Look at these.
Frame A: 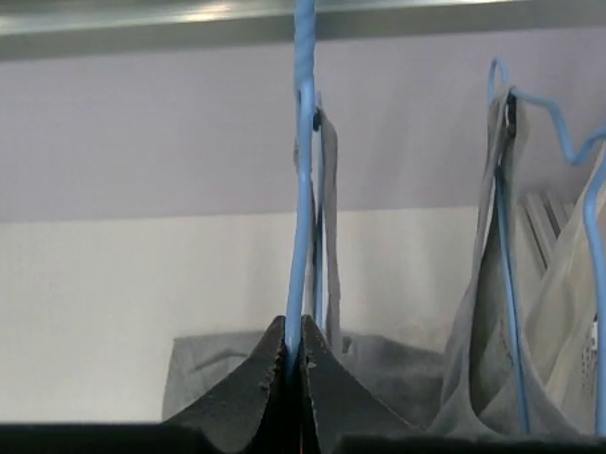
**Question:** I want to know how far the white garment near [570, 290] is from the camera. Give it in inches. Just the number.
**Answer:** 14.4

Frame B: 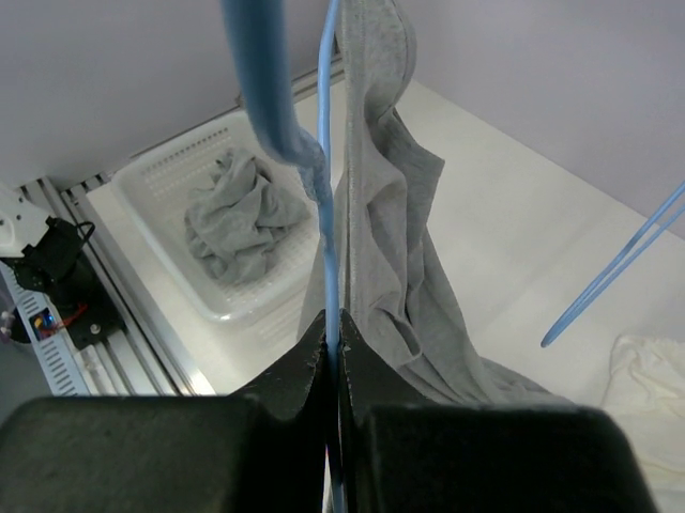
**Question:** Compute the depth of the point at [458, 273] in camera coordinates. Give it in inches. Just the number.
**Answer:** 25.4

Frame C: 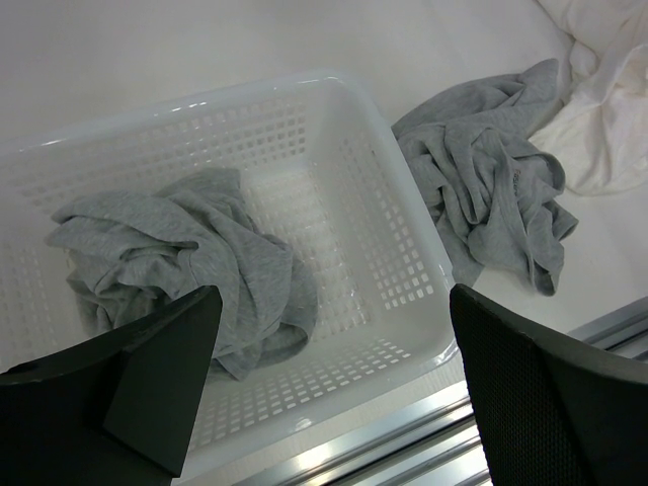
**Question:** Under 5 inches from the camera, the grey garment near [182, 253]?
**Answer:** no

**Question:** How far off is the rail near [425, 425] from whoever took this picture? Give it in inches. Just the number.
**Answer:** 14.8

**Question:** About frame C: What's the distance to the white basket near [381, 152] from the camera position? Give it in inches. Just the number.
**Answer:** 13.0

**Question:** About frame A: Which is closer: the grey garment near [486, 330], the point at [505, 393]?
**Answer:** point at [505, 393]

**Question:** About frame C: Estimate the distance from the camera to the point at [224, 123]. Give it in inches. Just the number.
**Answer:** 13.3

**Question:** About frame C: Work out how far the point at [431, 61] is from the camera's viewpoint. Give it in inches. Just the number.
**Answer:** 19.2

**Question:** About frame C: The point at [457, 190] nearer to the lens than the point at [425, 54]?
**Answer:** yes

